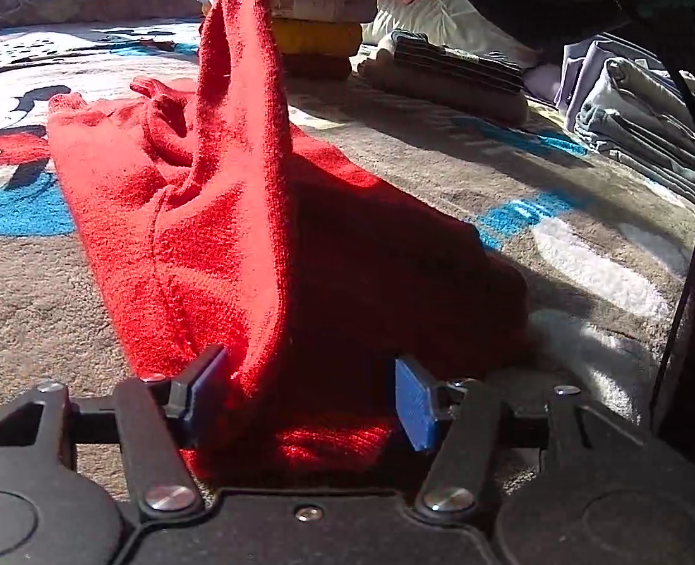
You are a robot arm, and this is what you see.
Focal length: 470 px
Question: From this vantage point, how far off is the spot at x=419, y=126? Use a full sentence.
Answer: The spot at x=419, y=126 is at a depth of 49.9 cm.

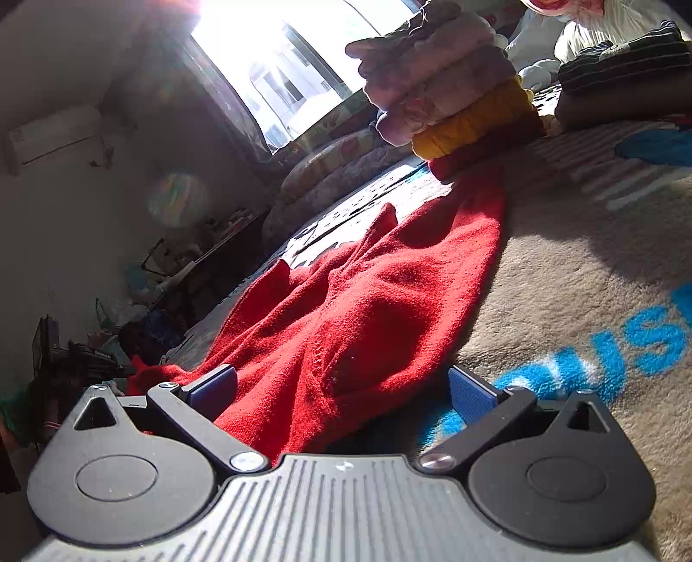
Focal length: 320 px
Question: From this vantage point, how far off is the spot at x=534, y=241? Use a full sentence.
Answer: The spot at x=534, y=241 is at a depth of 18.2 cm.

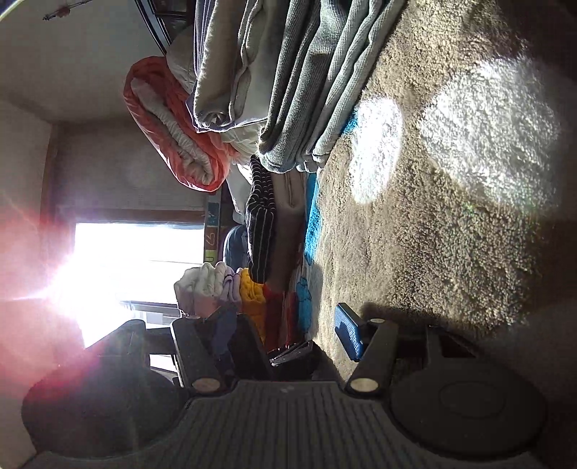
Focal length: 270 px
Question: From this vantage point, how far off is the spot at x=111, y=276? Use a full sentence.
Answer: The spot at x=111, y=276 is at a depth of 193.4 cm.

